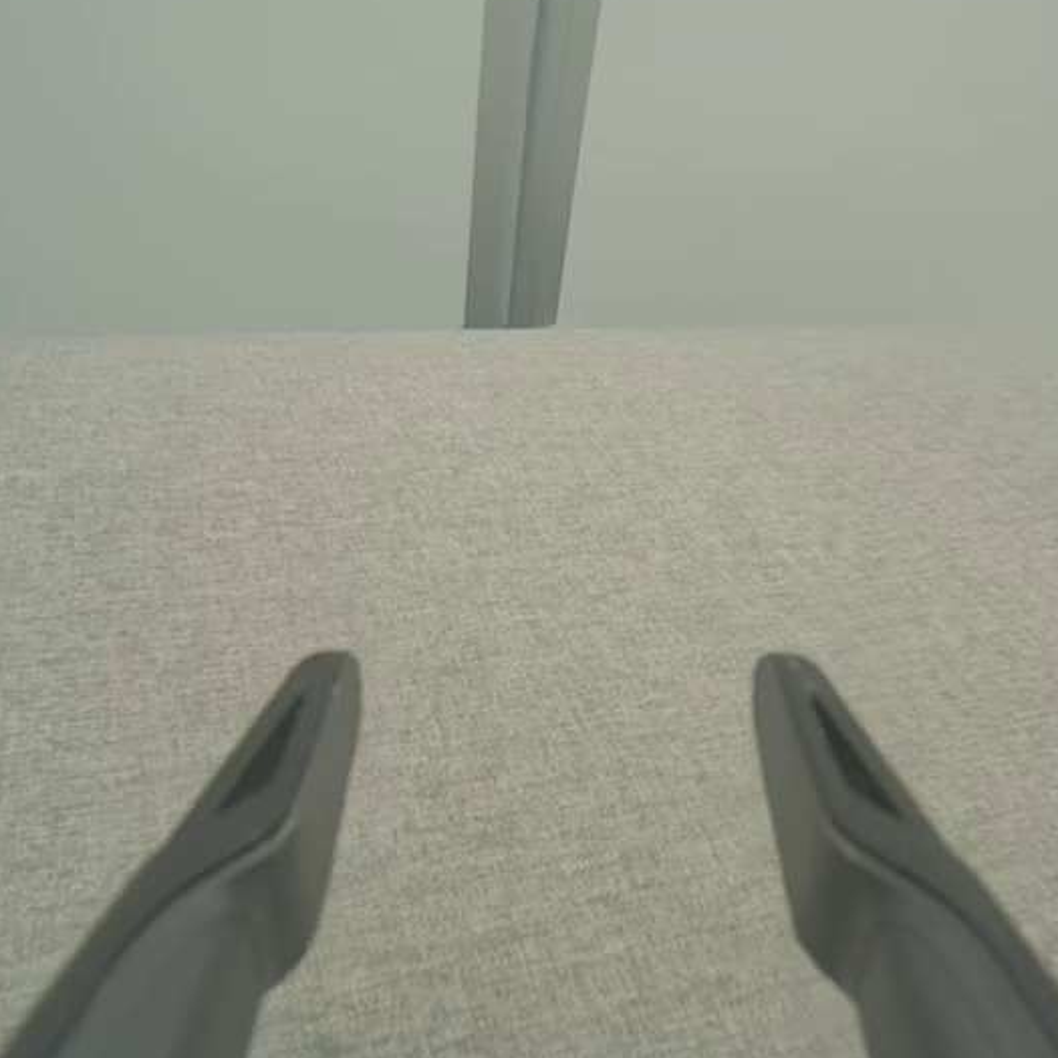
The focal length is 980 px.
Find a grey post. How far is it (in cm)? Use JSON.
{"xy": [529, 138], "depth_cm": 60.2}
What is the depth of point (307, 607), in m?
0.206
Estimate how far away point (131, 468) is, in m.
0.241
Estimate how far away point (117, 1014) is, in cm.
6.8
